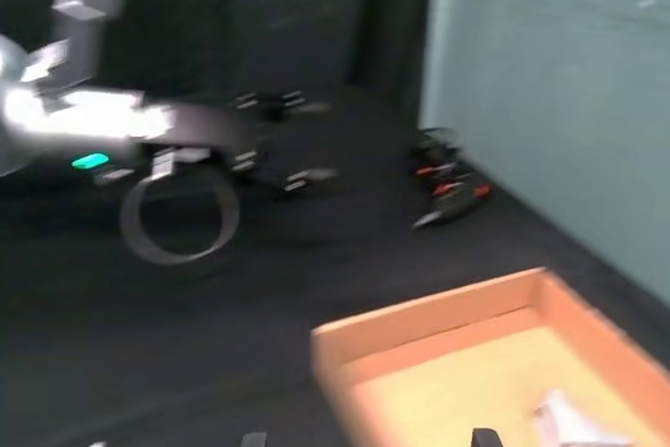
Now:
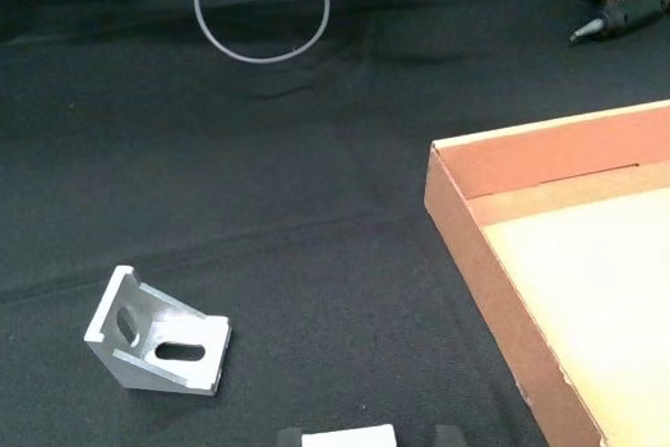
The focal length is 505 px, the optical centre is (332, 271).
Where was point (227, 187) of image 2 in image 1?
[161, 363]
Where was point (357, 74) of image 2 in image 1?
[260, 259]
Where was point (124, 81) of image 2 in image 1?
[64, 272]
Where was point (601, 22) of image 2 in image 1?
[433, 215]
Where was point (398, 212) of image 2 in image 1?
[298, 375]
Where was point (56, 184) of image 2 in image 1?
[9, 371]
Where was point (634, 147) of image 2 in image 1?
[462, 313]
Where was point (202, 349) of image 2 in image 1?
out of view
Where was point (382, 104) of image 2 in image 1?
[281, 284]
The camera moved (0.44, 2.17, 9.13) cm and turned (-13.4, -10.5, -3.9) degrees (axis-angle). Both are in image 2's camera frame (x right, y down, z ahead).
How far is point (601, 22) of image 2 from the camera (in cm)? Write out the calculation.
Same point in image 1: (433, 215)
Lens distortion: small
Without the rotation = (433, 215) rotated by (13.4, 10.5, 3.9) degrees = (552, 94)
Parallax in y = 94 − 22 = 72 px
Pixels from centre = 94 − 271 = -177 px
Depth = (focal length × move down − pixels from centre × move ahead) / parallax = (505 × 2.17 − (-177) × 9.13) / 72 = (1095.85 − (-1616.01)) / 72 = 2711.86 / 72 = 37.7 cm
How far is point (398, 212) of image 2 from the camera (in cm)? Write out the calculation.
Same point in image 1: (298, 375)
Lens distortion: small
Without the rotation = (298, 375) rotated by (13.4, 10.5, 3.9) degrees = (388, 256)
Parallax in y = 256 − 212 = 44 px
Pixels from centre = 256 − 271 = -15 px
Depth = (focal length × move down − pixels from centre × move ahead) / parallax = (505 × 2.17 − (-15) × 9.13) / 44 = (1095.85 − (-136.95)) / 44 = 1232.8 / 44 = 28.0 cm
